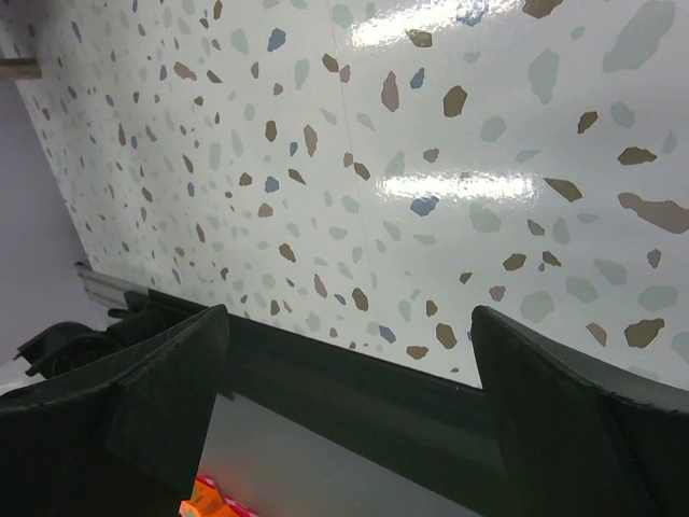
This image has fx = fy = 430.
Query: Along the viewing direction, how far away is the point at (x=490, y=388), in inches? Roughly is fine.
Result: The point at (x=490, y=388) sits about 5 in away.
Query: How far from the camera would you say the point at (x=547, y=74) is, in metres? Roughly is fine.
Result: That's 0.19 m.
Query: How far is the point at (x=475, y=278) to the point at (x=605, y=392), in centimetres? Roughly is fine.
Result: 18 cm
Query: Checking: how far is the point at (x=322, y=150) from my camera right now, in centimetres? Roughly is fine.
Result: Looks like 28 cm.
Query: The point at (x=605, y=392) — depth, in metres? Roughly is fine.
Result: That's 0.07 m.
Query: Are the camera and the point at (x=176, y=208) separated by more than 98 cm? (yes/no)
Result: no
